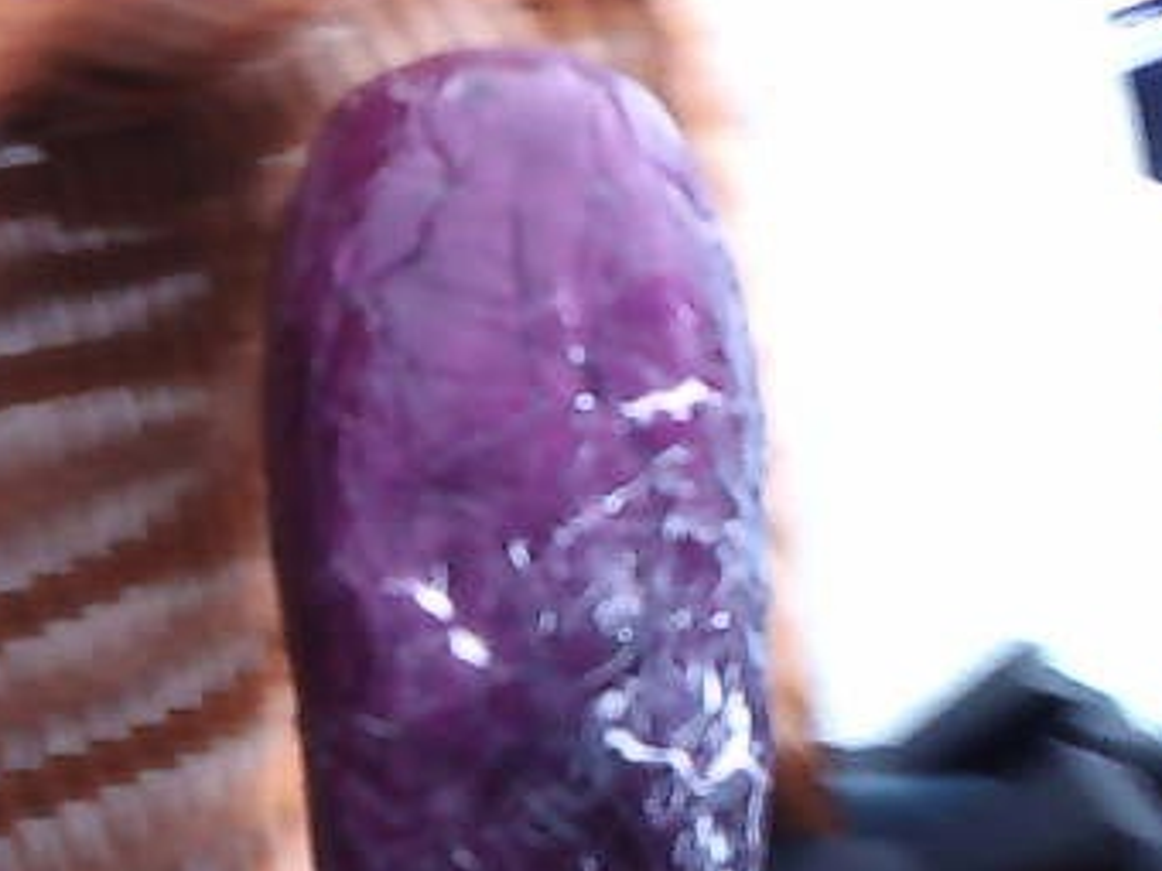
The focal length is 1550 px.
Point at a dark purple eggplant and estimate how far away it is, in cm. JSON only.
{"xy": [514, 415], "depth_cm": 9.5}
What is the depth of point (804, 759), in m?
0.215
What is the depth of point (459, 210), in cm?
9.6
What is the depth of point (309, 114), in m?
0.218
